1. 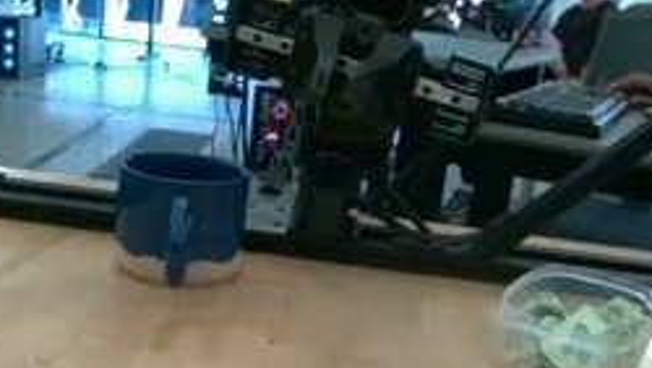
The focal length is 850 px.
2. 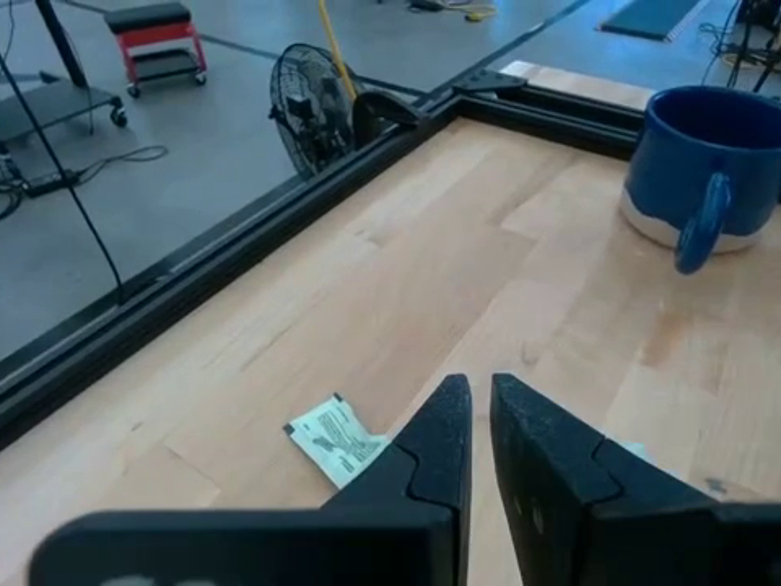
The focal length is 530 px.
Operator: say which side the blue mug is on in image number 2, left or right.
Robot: Right
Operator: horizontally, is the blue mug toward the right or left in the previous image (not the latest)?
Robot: Left
